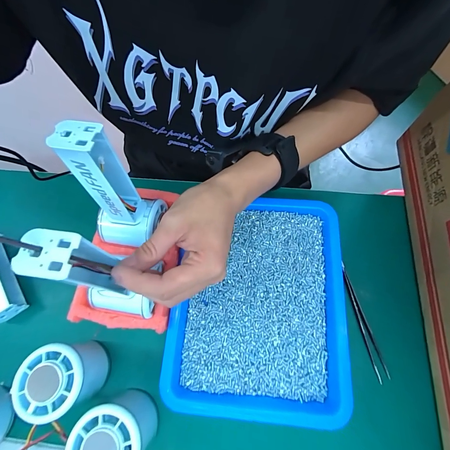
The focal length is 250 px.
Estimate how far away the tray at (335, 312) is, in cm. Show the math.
Endpoints: (264, 197), (265, 423)
True size ≈ 23.7 cm
Apparent size = √((265 − 264)² + (423 − 197)²) = 226 px
Distance from the camera = focal length × true size / apparent size = 250 × 23.7 / 226 = 26.2 cm
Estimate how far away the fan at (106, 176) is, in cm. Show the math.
Endpoints: (56, 125), (149, 238)
True size ≈ 12.2 cm
Apparent size = √((149 − 56)² + (238 − 125)²) = 146 px
Distance from the camera = focal length × true size / apparent size = 250 × 12.2 / 146 = 20.9 cm
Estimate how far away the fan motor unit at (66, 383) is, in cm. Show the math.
Endpoints: (13, 409), (104, 348)
True size ≈ 10.0 cm
Apparent size = √((104 − 13)² + (409 − 348)²) = 110 px
Distance from the camera = focal length × true size / apparent size = 250 × 10.0 / 110 = 22.7 cm
